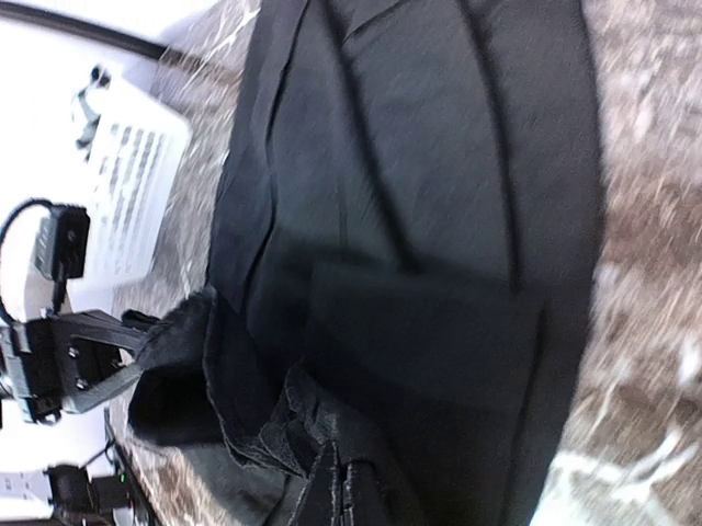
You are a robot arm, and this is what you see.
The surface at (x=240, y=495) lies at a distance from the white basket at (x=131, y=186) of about 11.9 inches.
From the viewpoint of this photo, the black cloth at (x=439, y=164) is 5.8 inches away.
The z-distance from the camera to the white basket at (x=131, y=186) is 13.2 inches.
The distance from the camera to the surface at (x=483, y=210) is 5.3 inches.
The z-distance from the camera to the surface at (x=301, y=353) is 6.8 inches.
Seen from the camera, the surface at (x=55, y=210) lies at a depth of 7.9 inches.
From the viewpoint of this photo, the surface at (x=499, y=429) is 4.3 inches away.
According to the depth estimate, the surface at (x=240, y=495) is 7.9 inches from the camera.
